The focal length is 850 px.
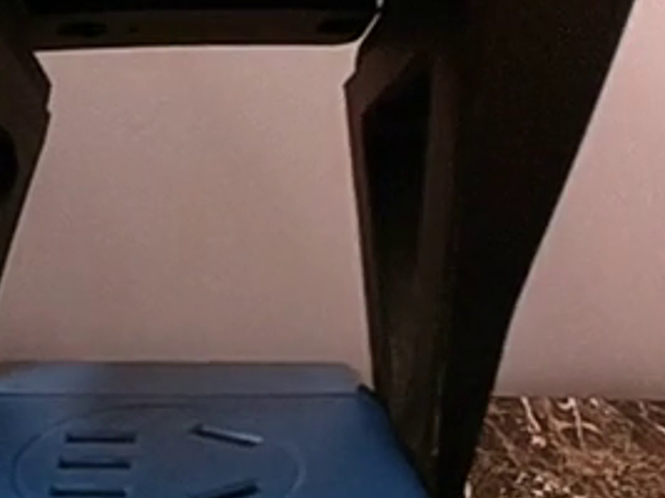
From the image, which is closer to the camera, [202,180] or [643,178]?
[202,180]

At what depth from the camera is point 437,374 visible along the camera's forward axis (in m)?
0.09

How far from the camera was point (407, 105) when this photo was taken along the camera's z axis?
115 millimetres

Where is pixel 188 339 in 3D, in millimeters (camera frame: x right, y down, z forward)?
(-109, 68, 635)

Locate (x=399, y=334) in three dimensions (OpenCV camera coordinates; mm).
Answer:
(9, 11, 112)

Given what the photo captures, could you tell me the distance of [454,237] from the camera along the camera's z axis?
0.09m

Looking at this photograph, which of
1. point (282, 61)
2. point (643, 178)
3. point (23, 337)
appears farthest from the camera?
point (643, 178)

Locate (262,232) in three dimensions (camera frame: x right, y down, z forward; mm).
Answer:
(-50, -12, 612)

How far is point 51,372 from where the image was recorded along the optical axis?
11.0cm

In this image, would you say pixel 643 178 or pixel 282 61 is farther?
pixel 643 178

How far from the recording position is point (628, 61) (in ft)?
2.05

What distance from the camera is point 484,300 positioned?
92 mm

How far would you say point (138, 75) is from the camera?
21.80 inches

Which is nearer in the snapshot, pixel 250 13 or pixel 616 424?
pixel 250 13

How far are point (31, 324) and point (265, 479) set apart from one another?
1.861ft

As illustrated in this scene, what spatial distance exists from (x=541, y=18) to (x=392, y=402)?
0.05 meters

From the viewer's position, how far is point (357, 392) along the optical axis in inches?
4.39

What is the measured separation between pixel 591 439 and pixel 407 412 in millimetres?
561

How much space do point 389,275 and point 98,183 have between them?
19.34 inches

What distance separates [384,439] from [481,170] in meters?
0.03

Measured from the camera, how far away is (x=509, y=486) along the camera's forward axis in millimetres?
546

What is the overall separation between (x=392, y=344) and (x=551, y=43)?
4.7 centimetres

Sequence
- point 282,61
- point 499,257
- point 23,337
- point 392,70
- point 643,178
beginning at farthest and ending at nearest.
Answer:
point 643,178, point 23,337, point 282,61, point 392,70, point 499,257
